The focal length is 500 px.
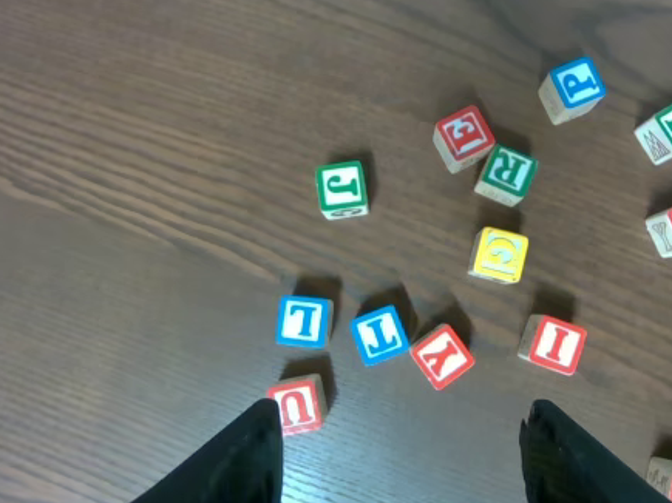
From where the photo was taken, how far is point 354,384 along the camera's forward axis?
0.341 meters

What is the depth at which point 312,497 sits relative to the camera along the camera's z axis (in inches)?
13.24

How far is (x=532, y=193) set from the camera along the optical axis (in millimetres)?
340

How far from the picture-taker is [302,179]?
0.361 meters

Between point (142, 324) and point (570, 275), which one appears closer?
point (570, 275)

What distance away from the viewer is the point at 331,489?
0.335m

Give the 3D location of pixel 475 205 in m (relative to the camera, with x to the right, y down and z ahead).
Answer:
(0.098, -0.032, 0.344)

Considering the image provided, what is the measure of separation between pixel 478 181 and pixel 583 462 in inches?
10.77

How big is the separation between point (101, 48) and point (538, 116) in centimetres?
32.4

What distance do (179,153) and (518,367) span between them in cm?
28.1

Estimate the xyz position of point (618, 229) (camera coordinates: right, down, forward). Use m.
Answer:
(0.199, -0.016, 0.330)

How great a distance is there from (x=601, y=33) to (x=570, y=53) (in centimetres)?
2.9

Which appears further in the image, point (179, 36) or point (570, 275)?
point (179, 36)

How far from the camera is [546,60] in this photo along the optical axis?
13.78 inches

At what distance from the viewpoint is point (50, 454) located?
36.0cm

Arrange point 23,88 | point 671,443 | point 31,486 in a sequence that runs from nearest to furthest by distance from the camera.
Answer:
point 671,443 < point 31,486 < point 23,88

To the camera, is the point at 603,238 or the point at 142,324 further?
the point at 142,324

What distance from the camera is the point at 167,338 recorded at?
36.0cm

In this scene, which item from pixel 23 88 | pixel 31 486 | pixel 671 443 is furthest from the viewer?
pixel 23 88

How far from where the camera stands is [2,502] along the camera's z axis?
0.360m

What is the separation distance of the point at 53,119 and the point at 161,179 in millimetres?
93

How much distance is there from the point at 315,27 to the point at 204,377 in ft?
0.861

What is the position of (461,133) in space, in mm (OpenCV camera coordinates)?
(82, -77, 321)
